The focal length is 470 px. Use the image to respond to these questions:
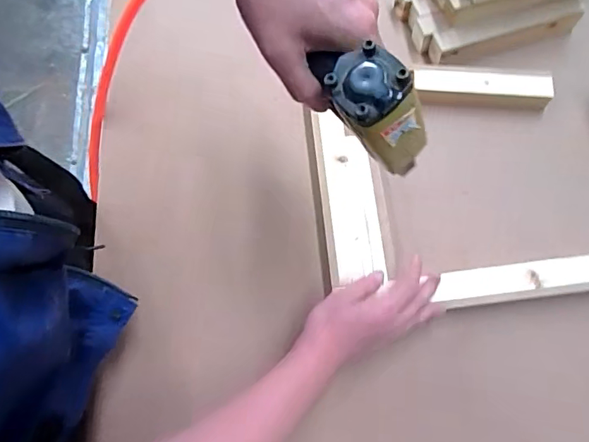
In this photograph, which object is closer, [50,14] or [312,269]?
[312,269]

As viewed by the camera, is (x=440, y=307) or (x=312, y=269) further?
(x=312, y=269)

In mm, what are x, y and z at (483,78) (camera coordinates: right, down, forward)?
(252, -190, 602)

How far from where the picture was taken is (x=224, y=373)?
1.798 ft

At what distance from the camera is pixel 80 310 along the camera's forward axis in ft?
1.432

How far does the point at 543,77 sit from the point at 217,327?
528 millimetres

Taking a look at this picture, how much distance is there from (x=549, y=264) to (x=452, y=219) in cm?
11.9

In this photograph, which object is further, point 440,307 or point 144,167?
point 144,167

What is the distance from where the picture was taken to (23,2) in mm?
1765

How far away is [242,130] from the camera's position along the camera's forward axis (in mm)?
622

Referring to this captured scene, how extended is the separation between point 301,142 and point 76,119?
1.193m

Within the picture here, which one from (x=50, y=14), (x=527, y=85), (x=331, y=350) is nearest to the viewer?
(x=331, y=350)

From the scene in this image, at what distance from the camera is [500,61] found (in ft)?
2.040

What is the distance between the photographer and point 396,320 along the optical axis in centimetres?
46.8

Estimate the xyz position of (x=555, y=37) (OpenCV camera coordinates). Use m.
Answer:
(0.376, -0.265, 0.642)

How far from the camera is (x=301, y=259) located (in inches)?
23.68

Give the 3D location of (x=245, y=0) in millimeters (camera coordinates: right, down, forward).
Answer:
(-31, -141, 298)

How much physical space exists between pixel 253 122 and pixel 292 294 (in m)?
0.230

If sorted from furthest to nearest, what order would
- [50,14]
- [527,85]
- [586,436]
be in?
[50,14] > [527,85] > [586,436]

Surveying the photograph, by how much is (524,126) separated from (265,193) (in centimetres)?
35.9

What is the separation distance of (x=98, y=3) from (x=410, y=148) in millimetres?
1713

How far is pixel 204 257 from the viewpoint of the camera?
2.009 ft

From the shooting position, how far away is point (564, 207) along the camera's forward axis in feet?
1.866
